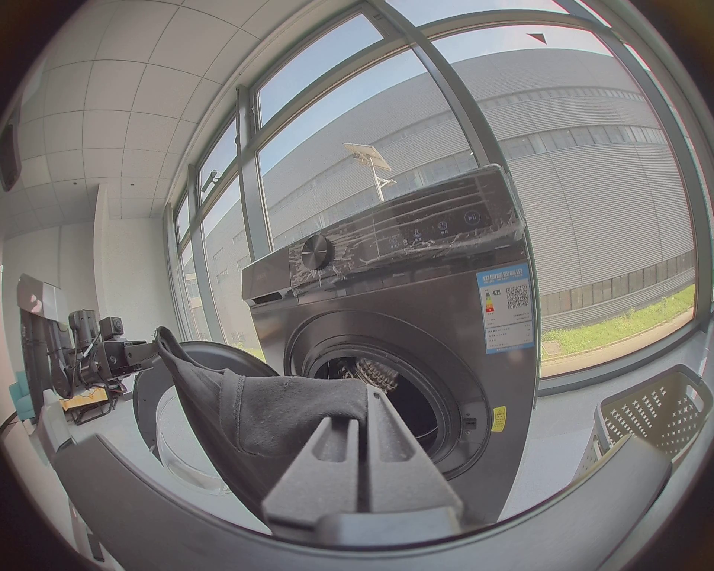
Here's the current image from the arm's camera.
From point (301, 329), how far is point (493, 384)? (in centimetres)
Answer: about 35.1 centimeters
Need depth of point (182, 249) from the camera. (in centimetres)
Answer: about 259.2 centimeters
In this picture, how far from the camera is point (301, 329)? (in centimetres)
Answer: about 38.4 centimeters
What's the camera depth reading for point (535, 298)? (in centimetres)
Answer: about 18.7 centimeters
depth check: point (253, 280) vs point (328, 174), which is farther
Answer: point (328, 174)
